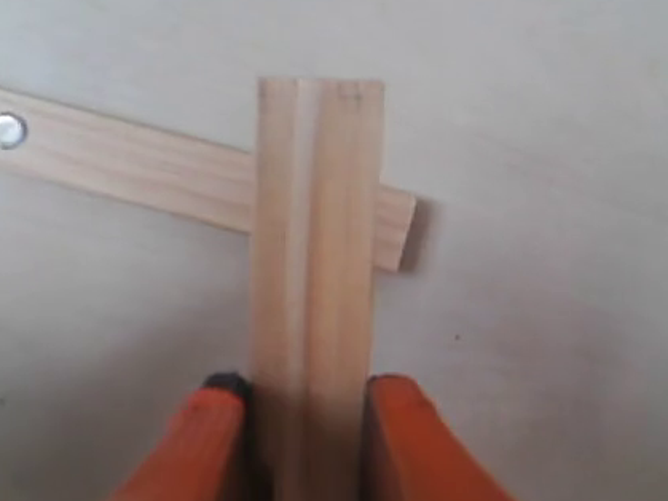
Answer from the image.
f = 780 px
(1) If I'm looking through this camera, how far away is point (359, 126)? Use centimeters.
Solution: 9.8 cm
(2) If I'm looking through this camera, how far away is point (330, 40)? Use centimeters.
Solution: 17.5 cm
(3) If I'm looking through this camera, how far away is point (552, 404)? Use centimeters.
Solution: 18.1 cm
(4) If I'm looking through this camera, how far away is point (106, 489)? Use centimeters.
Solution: 18.6 cm
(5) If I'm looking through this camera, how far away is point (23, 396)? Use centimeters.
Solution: 18.4 cm
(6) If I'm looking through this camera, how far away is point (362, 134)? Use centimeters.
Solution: 9.8 cm
